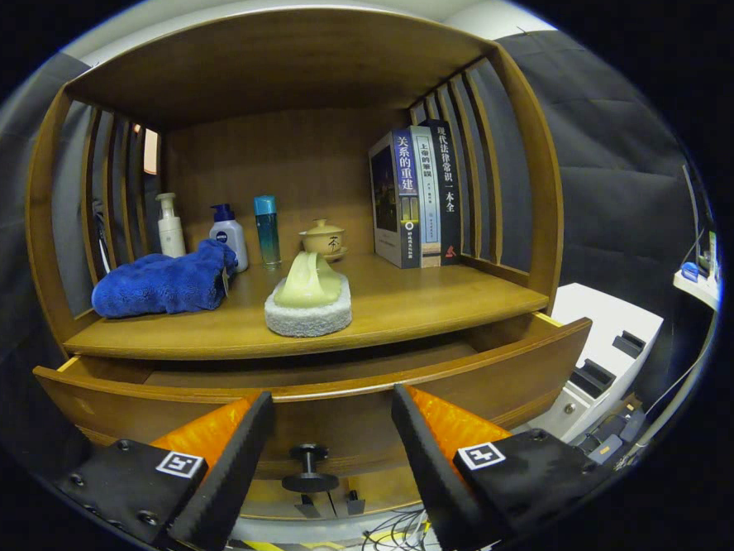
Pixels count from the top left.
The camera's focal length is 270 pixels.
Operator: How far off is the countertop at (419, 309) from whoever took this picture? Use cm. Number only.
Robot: 25.2
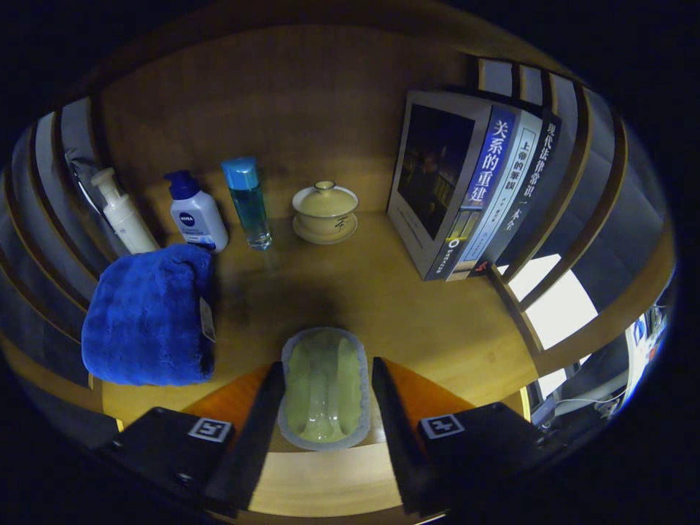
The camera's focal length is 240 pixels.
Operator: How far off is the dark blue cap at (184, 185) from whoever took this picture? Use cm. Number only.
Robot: 20.7
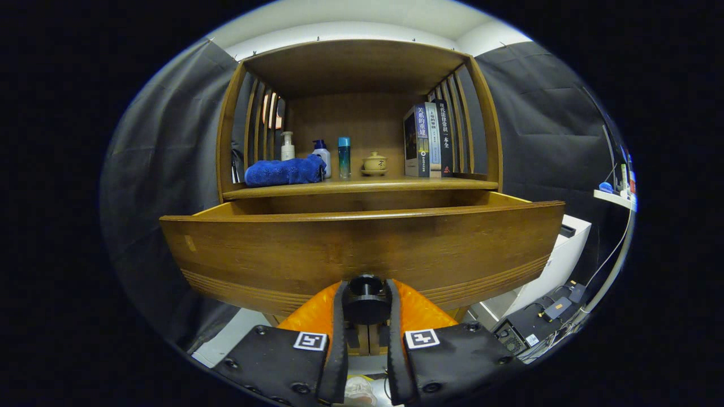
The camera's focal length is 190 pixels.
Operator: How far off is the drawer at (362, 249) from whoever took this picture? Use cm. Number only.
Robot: 14.1
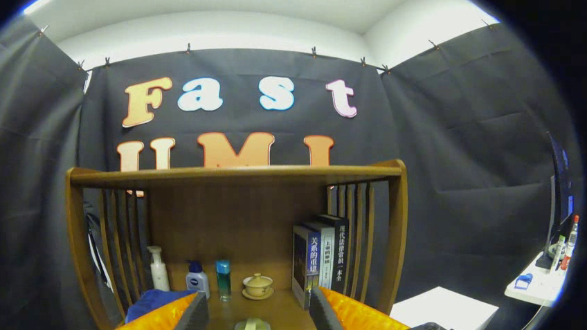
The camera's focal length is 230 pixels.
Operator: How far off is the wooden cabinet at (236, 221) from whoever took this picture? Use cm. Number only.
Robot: 60.9
